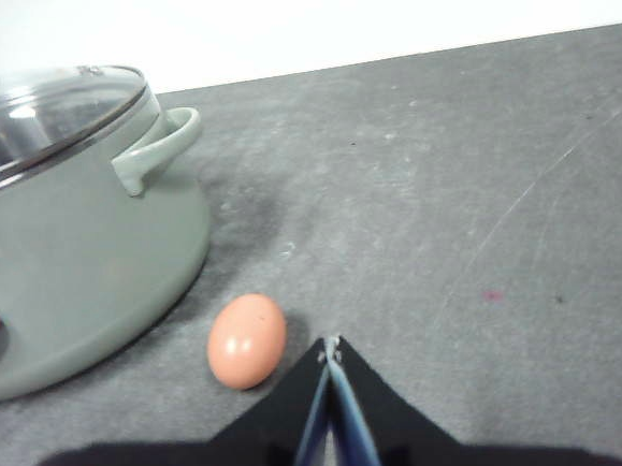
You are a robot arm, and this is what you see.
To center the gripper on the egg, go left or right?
Pretty sure it's left.
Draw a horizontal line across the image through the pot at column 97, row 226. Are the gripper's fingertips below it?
Yes.
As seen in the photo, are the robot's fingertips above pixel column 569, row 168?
No.
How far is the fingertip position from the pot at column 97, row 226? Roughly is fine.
About 19 cm straight-line.
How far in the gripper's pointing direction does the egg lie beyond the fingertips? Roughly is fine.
Roughly 11 cm.
